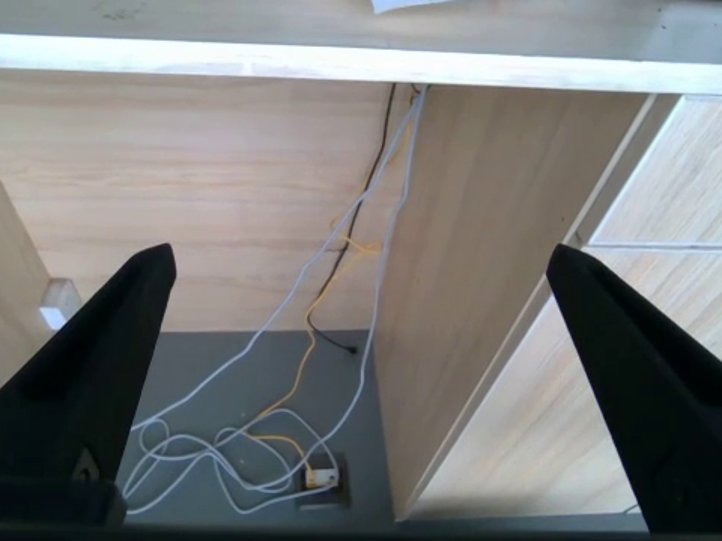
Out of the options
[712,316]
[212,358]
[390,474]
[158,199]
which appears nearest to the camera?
[712,316]

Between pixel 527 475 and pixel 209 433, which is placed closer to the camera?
pixel 527 475

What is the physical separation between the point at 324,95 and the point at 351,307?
606mm

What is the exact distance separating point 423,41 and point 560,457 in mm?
728

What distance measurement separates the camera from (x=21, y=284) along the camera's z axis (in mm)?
1019

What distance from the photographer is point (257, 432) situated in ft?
3.94

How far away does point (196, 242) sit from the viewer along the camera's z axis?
1.13m

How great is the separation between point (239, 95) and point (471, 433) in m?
0.68

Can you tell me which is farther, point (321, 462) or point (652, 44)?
point (321, 462)

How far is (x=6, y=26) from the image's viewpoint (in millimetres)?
219

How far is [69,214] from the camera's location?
103.4 cm

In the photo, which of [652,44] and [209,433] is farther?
[209,433]

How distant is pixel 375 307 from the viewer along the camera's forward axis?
1.32m

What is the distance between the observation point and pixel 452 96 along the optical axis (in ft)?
2.50

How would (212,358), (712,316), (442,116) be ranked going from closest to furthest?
(712,316), (442,116), (212,358)

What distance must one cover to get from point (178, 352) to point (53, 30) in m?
1.21

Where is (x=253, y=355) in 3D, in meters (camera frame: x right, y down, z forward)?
(-0.292, 0.232, 1.330)

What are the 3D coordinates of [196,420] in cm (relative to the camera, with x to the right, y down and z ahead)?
(-40.9, 37.3, 120.5)

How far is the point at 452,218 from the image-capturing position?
0.77m

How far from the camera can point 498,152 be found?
61.6 centimetres

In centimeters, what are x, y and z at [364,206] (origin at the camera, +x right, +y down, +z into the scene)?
(0.7, -13.6, 107.9)

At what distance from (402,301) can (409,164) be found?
0.28 m

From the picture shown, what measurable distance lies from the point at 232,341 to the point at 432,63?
1223 millimetres
